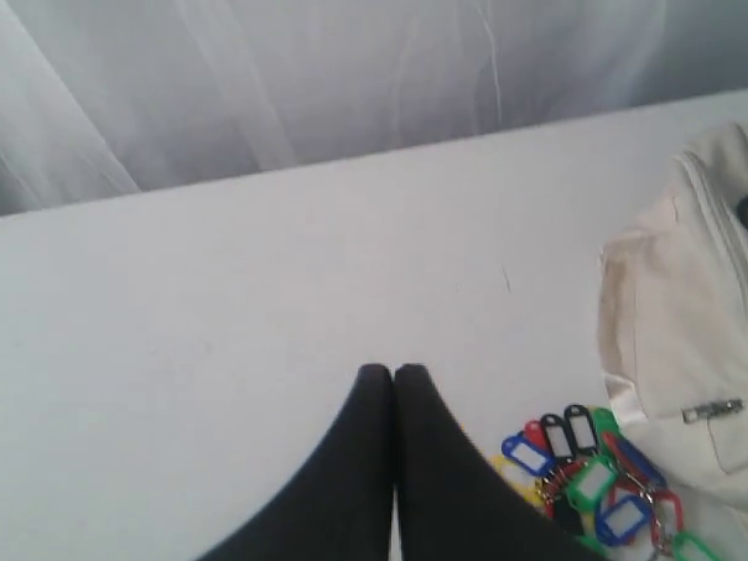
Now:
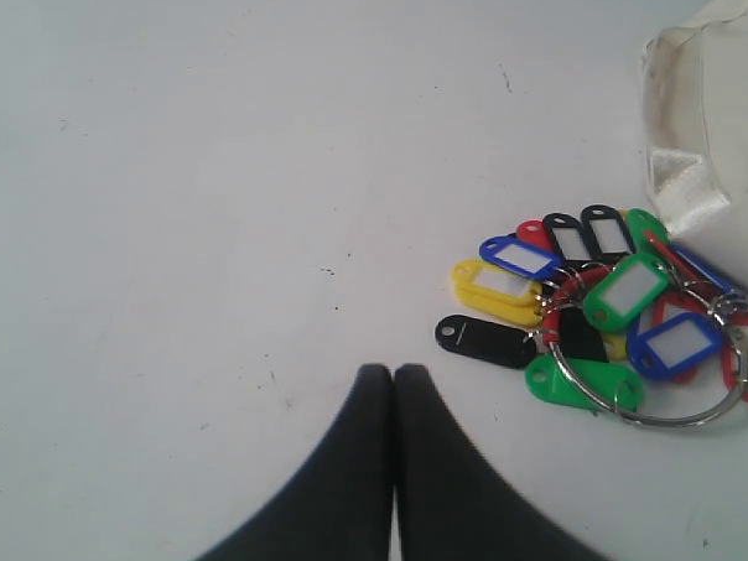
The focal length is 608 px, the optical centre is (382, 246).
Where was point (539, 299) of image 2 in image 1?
[540, 493]
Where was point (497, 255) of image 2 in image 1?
[512, 453]
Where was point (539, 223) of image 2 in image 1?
[538, 422]
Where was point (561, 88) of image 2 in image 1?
[546, 286]
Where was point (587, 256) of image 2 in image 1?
[569, 452]
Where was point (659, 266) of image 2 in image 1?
[610, 465]
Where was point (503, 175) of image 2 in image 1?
[511, 376]
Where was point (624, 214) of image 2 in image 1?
[592, 412]
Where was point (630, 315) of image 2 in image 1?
[595, 498]
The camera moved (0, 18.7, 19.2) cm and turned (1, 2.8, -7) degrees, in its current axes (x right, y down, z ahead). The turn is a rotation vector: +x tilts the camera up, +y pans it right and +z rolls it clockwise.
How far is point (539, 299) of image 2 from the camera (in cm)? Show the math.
Match in image 1: (540, 493)
Lens distortion: small
Corrected for the turn = (540, 493) rotated by (-1, -2.8, 7) degrees = (478, 518)
Shift in y = 518 - 299 = 219 px
Pixels from centre = 518 - 246 = 272 px
Depth = (focal length * move down - pixels from centre * move ahead) / shift = (608 * 18.7 - 272 * 19.2) / 219 = (11369.6 - 5222.4) / 219 = 6147.2 / 219 = 28.1 cm
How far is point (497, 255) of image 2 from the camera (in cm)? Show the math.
Match in image 1: (512, 453)
Lens distortion: small
Corrected for the turn = (512, 453) rotated by (-1, -2.8, 7) degrees = (455, 476)
Shift in y = 476 - 255 = 221 px
Pixels from centre = 476 - 246 = 230 px
Depth = (focal length * move down - pixels from centre * move ahead) / shift = (608 * 18.7 - 230 * 19.2) / 221 = (11369.6 - 4416) / 221 = 6953.6 / 221 = 31.5 cm
